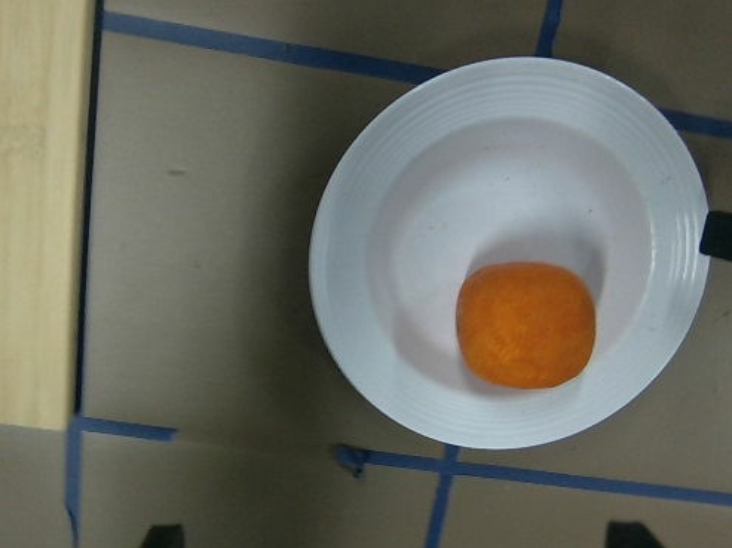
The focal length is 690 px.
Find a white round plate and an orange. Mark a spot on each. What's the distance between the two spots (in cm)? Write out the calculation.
White round plate: pixel (514, 158), depth ≈ 38.2 cm
Orange: pixel (524, 314), depth ≈ 36.3 cm
Offset in the image plane ≈ 8.6 cm
Depth offset = 38.2 - 36.3 = 1.9 cm
Straight-line distance = √(offset in the image plane² + depth offset²) = √(8.6² + 1.9²) = 8.8 cm
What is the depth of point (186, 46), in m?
0.365
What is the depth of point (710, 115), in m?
0.393
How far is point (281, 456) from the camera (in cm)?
44.4
